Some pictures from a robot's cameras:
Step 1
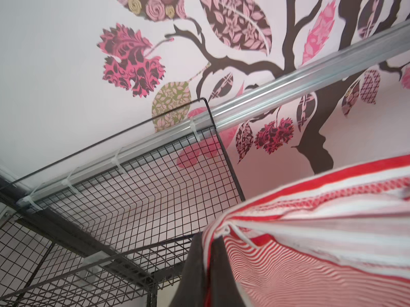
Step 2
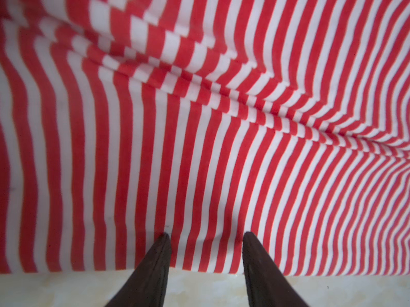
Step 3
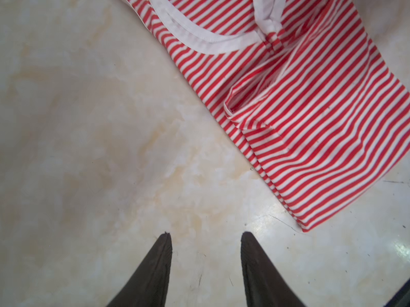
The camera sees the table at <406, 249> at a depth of 21.8 cm.
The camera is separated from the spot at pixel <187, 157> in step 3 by 21.6 cm.
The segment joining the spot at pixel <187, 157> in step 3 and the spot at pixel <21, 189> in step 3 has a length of 21.5 cm.
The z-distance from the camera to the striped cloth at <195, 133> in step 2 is 8.2 cm.
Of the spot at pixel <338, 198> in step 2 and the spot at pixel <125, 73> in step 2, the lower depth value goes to the spot at pixel <125, 73> in step 2.
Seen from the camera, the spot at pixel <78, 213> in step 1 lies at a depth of 36.6 cm.
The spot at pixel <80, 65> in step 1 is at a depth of 22.9 cm.
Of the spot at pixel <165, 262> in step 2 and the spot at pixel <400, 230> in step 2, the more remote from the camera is the spot at pixel <400, 230> in step 2.
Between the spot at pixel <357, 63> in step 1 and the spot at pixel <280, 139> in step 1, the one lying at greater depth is the spot at pixel <280, 139> in step 1.
